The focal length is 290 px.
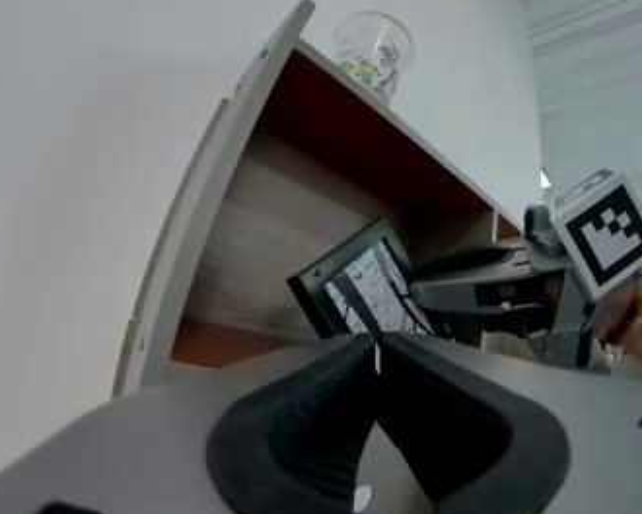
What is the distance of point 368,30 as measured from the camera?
234 mm

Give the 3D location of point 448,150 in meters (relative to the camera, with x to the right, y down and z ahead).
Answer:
(0.236, -0.194, 0.487)

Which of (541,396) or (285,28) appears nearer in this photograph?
(541,396)

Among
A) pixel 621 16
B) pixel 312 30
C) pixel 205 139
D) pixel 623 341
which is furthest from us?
pixel 621 16

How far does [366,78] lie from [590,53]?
2100 millimetres

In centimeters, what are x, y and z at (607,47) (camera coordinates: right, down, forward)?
(171.7, -120.2, 95.5)

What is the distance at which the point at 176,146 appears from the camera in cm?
25.3

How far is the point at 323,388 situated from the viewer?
0.259ft

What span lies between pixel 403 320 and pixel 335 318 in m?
0.072

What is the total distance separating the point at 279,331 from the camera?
0.320m

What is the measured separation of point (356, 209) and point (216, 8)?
0.294 meters

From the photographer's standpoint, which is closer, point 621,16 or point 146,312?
point 146,312

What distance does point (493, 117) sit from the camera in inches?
23.95

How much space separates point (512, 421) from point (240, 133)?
0.549 feet

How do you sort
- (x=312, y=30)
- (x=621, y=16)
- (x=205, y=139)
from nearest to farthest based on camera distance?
(x=205, y=139) → (x=312, y=30) → (x=621, y=16)

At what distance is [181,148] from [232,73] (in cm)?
10.1

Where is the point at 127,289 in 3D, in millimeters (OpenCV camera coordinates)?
(-164, 32, 239)

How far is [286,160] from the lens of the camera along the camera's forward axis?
0.315m

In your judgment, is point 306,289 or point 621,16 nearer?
point 306,289

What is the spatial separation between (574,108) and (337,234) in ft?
8.039

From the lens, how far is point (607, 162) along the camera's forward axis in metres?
1.726

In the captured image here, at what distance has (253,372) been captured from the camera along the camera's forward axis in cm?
8.3

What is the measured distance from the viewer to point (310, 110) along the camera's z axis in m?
0.236
